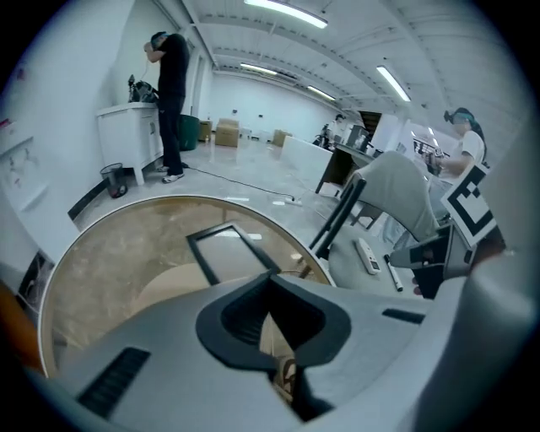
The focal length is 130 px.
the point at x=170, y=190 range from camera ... 1038 mm.
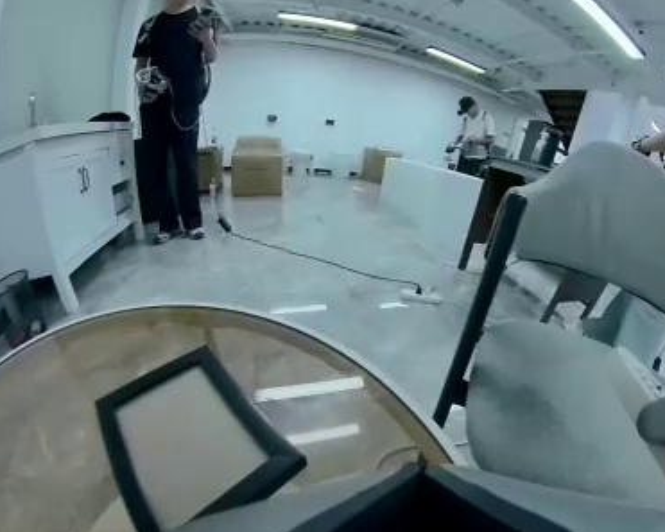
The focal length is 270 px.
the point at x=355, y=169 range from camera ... 5588 mm.
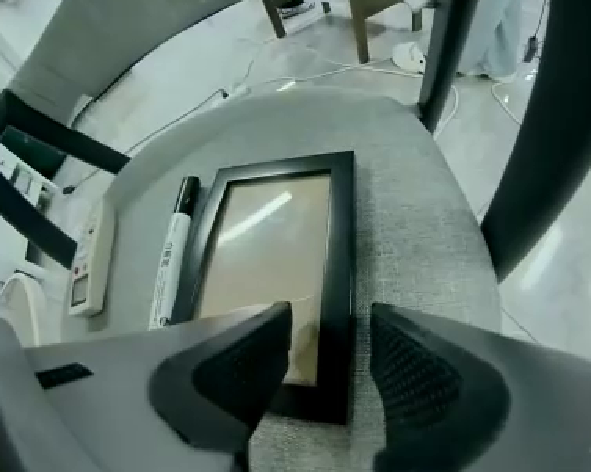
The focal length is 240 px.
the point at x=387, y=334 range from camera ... 93 mm.
